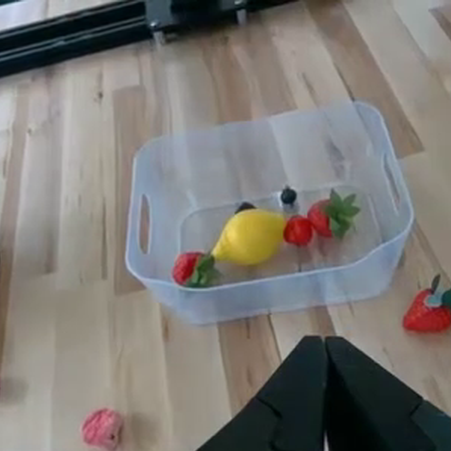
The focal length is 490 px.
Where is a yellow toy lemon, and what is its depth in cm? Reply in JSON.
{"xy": [250, 236], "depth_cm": 37.9}
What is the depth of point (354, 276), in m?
0.339
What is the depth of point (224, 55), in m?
0.560
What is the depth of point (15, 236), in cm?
45.1
